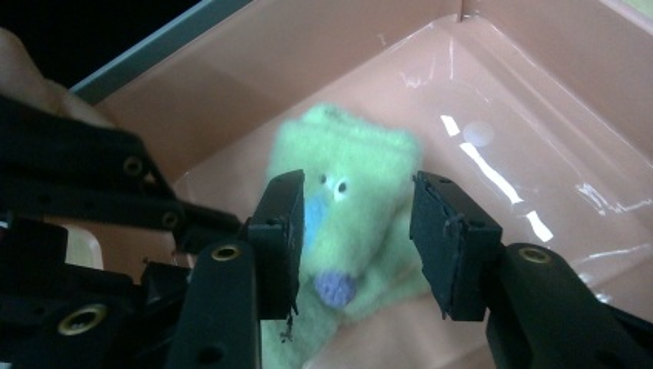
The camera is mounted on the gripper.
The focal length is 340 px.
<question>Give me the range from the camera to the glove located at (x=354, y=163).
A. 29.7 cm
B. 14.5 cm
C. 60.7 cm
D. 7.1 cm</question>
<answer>B. 14.5 cm</answer>
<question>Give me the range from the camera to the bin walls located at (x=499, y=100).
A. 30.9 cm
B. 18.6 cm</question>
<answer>B. 18.6 cm</answer>
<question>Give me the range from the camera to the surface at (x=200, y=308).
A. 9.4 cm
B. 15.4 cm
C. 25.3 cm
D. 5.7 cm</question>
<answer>D. 5.7 cm</answer>
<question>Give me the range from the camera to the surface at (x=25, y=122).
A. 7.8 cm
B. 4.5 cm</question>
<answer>A. 7.8 cm</answer>
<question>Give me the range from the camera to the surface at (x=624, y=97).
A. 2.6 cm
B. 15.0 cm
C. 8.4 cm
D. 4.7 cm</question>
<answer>B. 15.0 cm</answer>
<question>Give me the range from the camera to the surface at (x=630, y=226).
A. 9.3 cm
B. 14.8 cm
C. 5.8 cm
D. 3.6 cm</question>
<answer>B. 14.8 cm</answer>
